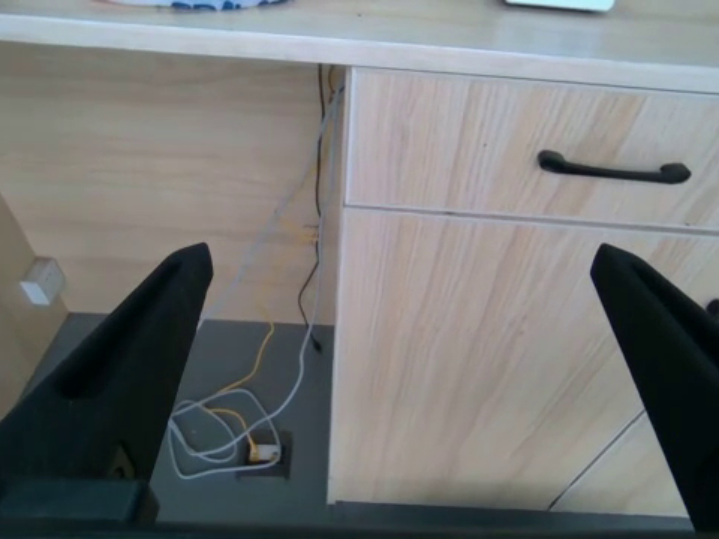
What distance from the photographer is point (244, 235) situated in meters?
1.148

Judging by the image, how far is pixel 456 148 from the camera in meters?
0.424

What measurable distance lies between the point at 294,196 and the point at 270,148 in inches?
4.65

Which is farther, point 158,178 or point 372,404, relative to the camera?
point 158,178

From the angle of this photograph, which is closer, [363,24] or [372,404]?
[363,24]

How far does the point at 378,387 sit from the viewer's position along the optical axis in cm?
69.1

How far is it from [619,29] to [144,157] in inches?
34.40

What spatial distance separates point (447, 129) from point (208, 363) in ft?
3.353

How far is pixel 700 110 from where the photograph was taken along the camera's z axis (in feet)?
1.293

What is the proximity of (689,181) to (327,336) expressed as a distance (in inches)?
39.13

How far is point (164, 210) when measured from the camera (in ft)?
3.639

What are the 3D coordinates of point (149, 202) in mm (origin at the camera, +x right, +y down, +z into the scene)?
(-449, -139, 1098)

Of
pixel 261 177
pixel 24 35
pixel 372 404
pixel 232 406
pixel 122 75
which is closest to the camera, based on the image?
pixel 24 35

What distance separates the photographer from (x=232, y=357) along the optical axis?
127.6cm

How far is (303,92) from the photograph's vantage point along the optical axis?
2.965 feet

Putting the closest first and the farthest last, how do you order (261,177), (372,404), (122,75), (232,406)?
(372,404) < (122,75) < (261,177) < (232,406)

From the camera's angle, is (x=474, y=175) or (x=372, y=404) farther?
(x=372, y=404)

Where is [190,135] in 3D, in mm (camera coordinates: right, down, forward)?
(-320, -251, 977)

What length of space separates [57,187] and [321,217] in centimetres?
55.1

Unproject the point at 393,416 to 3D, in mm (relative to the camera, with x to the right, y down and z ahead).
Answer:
(49, 222, 751)

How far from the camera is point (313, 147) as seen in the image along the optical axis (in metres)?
0.981

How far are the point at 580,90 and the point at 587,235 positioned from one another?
0.496ft

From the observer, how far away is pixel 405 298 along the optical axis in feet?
1.838
